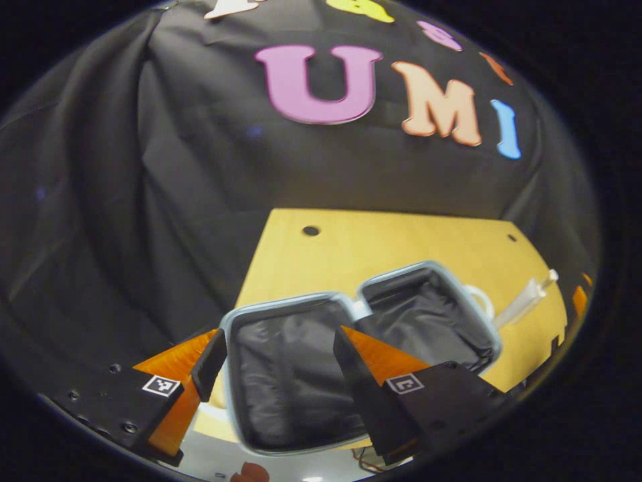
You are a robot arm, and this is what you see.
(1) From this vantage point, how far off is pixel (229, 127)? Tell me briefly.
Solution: Its depth is about 0.481 m.
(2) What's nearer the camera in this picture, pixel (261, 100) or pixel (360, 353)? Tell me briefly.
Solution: Pixel (360, 353), by the look of it.
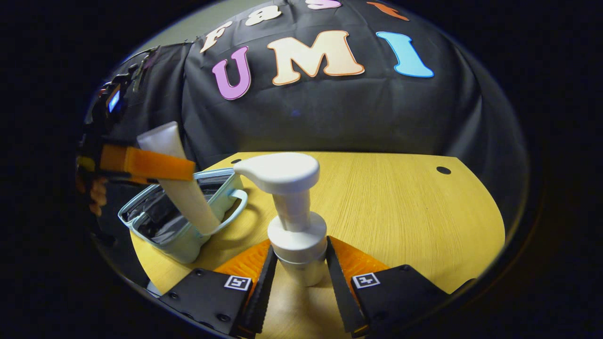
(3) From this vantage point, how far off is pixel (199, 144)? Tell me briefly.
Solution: Its depth is about 0.877 m.
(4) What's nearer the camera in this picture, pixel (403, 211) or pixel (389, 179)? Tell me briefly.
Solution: Pixel (403, 211), by the look of it.
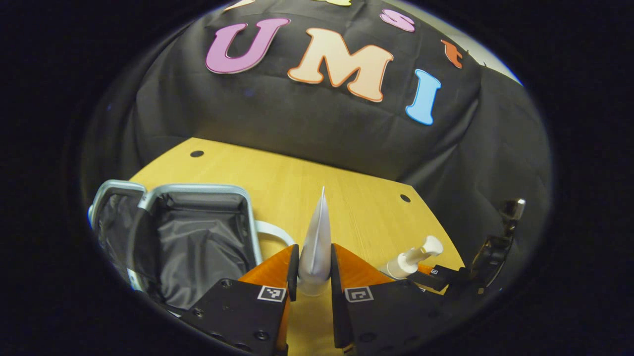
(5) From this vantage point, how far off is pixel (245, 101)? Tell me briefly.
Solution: Its depth is about 0.446 m.
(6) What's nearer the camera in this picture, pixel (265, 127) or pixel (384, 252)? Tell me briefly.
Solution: Pixel (384, 252), by the look of it.
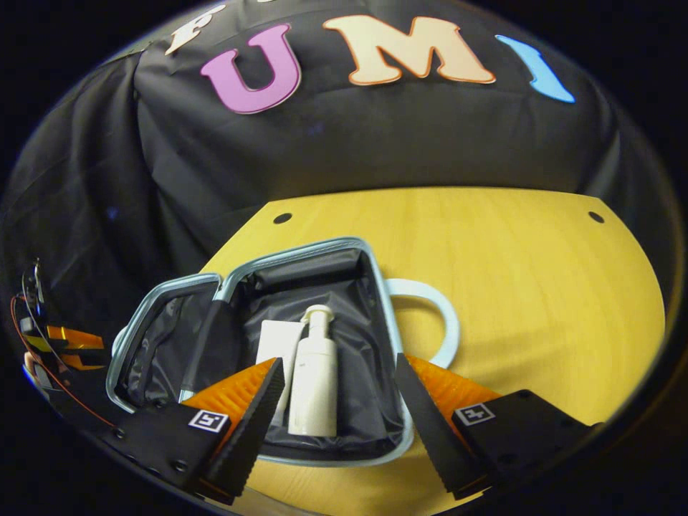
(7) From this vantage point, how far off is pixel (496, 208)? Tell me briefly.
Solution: Its depth is about 0.446 m.
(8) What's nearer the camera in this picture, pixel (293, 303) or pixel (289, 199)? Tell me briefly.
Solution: Pixel (293, 303), by the look of it.
